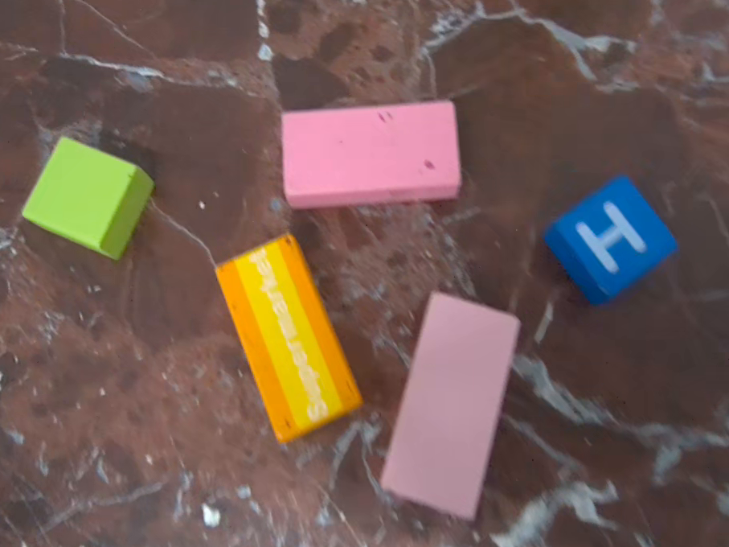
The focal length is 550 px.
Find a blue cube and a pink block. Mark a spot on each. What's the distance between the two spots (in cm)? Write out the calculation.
Blue cube: at (608, 239), depth ≈ 17.9 cm
Pink block: at (453, 396), depth ≈ 17.0 cm
Gap in the image plane ≈ 7.0 cm
Depth gap = 17.9 - 17.0 = 0.9 cm
Straight-line distance = √(gap in the image plane² + depth gap²) = √(7.0² + 0.9²) = 7.1 cm
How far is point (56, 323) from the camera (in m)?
0.193
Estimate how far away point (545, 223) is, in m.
0.197
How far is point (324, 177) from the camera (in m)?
0.186
